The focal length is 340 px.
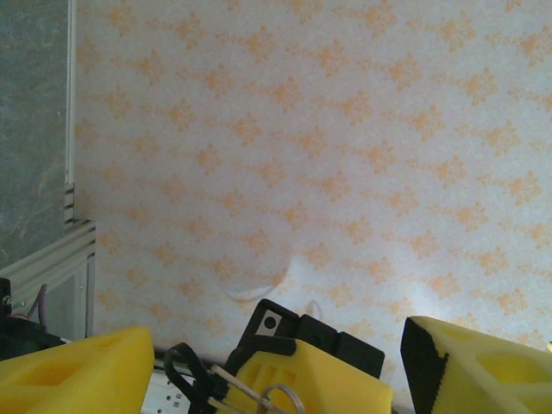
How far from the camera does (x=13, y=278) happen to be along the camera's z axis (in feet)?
1.68

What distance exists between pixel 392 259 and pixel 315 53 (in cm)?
40.2

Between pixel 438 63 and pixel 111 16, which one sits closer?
pixel 438 63

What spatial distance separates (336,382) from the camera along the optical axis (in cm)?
9.8

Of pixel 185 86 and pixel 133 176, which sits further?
pixel 133 176

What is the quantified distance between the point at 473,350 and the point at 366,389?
4.1 cm

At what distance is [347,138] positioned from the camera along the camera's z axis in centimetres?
60.1

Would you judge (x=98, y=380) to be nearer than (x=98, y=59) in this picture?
Yes

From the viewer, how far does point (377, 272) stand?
666mm

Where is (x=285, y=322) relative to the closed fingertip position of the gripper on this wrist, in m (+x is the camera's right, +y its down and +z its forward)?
(0.006, 0.025, 0.082)

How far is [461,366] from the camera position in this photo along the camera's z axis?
65mm

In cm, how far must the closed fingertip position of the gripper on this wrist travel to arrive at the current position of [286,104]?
54.7

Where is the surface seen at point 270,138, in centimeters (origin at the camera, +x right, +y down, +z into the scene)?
(-0.3, -12.6, 61.6)

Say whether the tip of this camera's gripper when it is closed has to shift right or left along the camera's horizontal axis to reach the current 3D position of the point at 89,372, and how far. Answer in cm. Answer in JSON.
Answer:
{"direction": "left", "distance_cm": 3.7}

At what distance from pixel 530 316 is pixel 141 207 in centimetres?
79.5

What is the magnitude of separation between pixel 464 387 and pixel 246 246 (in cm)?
62.6

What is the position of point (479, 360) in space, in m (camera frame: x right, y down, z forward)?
(0.042, 0.031, 0.068)

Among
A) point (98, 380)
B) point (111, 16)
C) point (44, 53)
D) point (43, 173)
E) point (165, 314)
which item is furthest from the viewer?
point (165, 314)

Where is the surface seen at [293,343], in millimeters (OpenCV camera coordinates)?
(7, 46, 115)

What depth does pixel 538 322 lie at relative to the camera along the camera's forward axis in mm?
655

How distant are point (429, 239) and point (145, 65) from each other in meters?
0.61

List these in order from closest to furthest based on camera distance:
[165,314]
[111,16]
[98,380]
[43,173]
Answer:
[98,380] → [43,173] → [111,16] → [165,314]

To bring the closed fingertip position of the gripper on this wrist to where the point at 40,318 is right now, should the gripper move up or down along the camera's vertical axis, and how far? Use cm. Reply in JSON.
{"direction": "down", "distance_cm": 14.4}

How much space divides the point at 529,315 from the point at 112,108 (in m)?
0.89

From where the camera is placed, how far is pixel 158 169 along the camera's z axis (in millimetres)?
657

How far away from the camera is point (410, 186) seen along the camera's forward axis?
611 millimetres

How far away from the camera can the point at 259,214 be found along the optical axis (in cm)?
66.0
